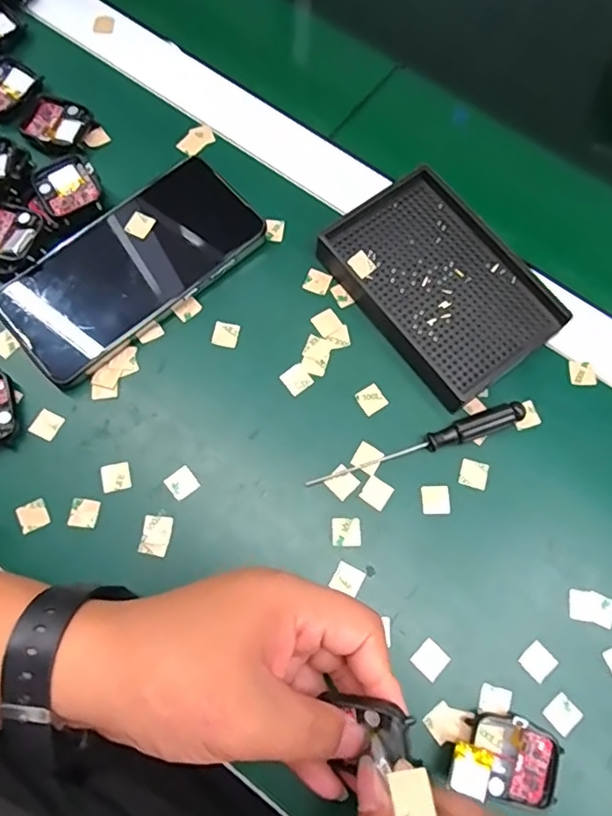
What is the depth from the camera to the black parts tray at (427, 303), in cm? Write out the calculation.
Edge pixels: (368, 200), (513, 368)
Real size across the line of sight ≈ 13.9 cm
Size in the image = sqrt((513 - 368)^2 + (368 - 200)^2) = 222 px
Focal length ≈ 570 px
Distance = focal length * real size / size in the image = 570 * 13.9 / 222 = 35.7 cm
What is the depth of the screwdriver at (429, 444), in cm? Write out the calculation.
Edge pixels: (307, 487), (524, 407)
Real size across the line of sight ≈ 13.4 cm
Size in the image = sqrt((524 - 307)^2 + (487 - 407)^2) = 231 px
Distance = focal length * real size / size in the image = 570 * 13.4 / 231 = 33.1 cm
